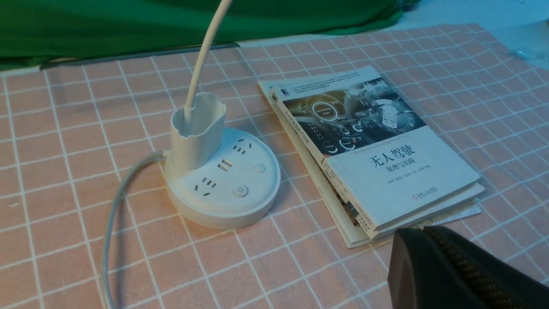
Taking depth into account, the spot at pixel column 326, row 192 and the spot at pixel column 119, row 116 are 28.6 cm apart.
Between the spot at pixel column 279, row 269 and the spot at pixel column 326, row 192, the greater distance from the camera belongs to the spot at pixel column 326, row 192.
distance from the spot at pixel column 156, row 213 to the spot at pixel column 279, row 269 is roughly 14.8 cm
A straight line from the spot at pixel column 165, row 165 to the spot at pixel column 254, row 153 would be 10.6 cm long.
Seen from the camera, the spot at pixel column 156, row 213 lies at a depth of 42.8 cm.
